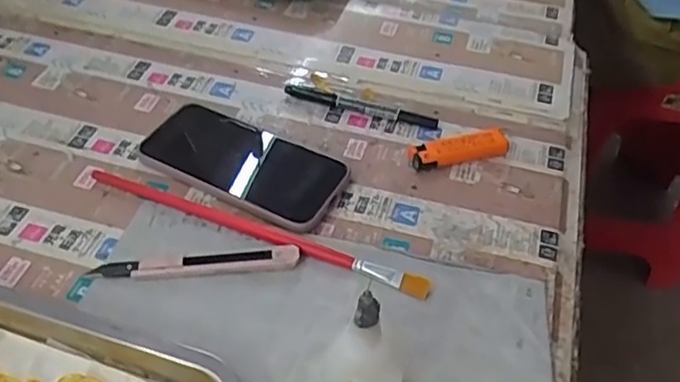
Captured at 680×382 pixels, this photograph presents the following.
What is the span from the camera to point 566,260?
1.509 feet

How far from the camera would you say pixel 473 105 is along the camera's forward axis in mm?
579

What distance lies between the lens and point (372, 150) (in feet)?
1.747

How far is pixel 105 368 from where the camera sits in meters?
0.381

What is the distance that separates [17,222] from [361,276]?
0.259 m

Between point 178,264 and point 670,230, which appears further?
point 670,230

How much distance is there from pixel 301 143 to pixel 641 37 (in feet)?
2.451

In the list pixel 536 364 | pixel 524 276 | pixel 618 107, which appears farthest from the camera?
pixel 618 107

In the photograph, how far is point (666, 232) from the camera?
4.311 ft

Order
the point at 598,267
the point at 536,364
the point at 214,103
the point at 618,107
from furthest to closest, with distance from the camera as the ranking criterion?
1. the point at 598,267
2. the point at 618,107
3. the point at 214,103
4. the point at 536,364

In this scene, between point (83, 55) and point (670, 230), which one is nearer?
point (83, 55)

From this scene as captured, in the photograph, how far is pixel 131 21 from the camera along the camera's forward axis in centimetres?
66.7

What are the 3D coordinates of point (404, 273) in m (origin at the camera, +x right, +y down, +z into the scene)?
(0.044, 0.056, 0.432)

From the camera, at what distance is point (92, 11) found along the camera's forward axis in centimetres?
67.9

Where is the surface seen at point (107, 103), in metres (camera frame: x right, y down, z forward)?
(-0.210, -0.079, 0.572)

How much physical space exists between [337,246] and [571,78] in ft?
1.012

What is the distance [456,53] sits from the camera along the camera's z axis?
2.060 feet

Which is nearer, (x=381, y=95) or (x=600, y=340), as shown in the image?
(x=381, y=95)

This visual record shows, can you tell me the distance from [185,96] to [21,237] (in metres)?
0.188

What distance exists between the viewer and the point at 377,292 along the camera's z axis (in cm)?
43.1

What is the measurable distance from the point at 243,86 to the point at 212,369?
30.0 centimetres

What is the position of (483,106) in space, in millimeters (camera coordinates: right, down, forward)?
(130, -77, 577)

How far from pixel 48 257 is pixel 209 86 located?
0.218m
